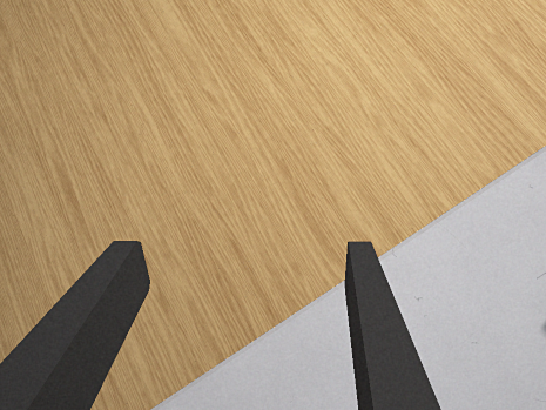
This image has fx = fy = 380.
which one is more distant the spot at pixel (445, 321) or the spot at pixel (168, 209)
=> the spot at pixel (168, 209)
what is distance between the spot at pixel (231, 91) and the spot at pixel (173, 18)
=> ~12.9 inches
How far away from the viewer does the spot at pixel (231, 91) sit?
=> ~41.2 inches
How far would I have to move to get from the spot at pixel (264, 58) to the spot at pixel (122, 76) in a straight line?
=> ~17.8 inches
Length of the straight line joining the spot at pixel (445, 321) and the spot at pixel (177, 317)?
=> ~36.5 inches
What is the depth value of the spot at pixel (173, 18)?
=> ~44.7 inches
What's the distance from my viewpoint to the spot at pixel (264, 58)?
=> ~40.5 inches
